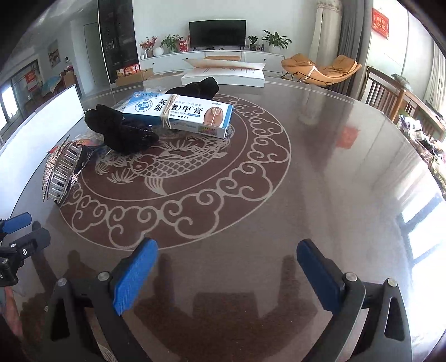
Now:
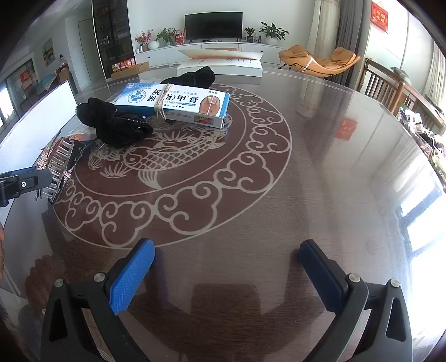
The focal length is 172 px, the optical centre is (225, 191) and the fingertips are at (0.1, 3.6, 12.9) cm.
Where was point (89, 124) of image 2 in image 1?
[97, 130]
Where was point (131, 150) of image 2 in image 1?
[138, 157]
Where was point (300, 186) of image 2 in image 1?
[300, 193]
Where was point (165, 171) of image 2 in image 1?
[171, 179]
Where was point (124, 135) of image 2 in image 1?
[131, 143]
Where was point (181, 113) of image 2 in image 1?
[186, 123]
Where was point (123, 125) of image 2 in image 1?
[130, 133]
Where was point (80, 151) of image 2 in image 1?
[88, 156]
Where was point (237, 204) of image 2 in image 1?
[238, 211]
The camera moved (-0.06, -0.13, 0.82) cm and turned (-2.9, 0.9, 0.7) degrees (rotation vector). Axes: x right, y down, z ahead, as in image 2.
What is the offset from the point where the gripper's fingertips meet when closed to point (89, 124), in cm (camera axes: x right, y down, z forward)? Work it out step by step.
In image 1: (97, 130)
Lens distortion: too large to triangulate
Depth ≈ 15.7 cm
Right of the camera ≈ -17.7 cm
Down from the camera ≈ -8.7 cm
Offset = (right, down, depth) - fingertips = (-17.7, -8.7, 15.7) - (0.1, 3.6, 12.9) = (-17.8, -12.3, 2.8) cm
Would the fingertips close on that exact spot? no
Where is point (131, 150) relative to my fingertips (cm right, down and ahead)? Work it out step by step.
In image 1: (138, 157)
Lens distortion: too large to triangulate
Depth ≈ 17.7 cm
Right of the camera ≈ -11.1 cm
Down from the camera ≈ -4.8 cm
Offset = (right, down, depth) - fingertips = (-11.1, -4.8, 17.7) - (0.1, 3.6, 12.9) = (-11.2, -8.4, 4.8) cm
Would the fingertips close on that exact spot? no
